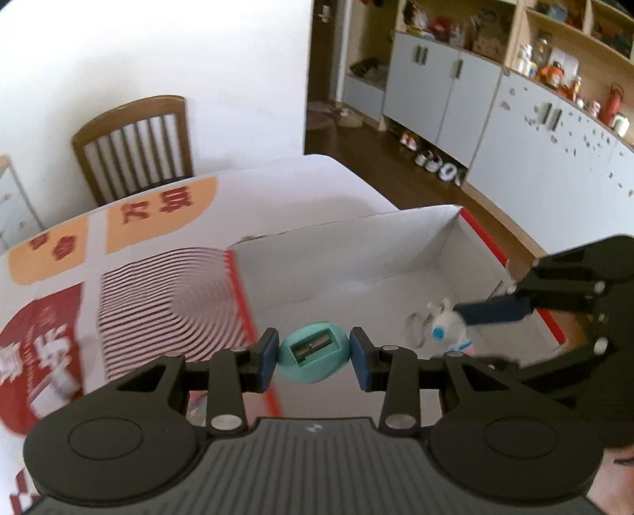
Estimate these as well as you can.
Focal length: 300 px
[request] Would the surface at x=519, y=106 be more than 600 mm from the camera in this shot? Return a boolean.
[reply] true
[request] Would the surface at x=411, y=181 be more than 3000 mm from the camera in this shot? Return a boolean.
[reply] false
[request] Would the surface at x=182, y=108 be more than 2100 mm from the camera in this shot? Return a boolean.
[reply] false
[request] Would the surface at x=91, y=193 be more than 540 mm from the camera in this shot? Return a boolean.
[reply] true
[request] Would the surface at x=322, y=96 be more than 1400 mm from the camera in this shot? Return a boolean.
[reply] true
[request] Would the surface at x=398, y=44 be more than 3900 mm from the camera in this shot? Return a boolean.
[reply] false
